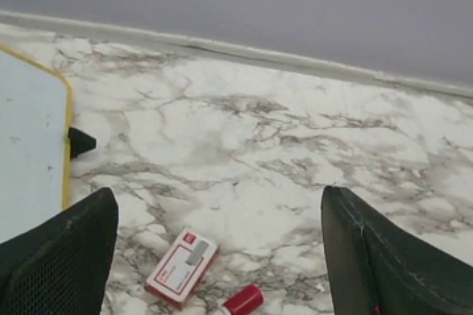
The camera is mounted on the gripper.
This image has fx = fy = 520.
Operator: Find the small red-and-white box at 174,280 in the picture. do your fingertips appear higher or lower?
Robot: Higher
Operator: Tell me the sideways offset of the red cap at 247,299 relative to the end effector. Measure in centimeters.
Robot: Right: 1.0 centimeters
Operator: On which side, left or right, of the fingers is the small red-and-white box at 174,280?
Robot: Left
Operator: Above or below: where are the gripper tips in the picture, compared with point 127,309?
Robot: Above
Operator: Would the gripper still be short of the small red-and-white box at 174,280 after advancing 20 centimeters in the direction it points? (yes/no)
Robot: No
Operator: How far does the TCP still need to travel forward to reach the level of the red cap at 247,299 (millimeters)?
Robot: Approx. 92 millimeters
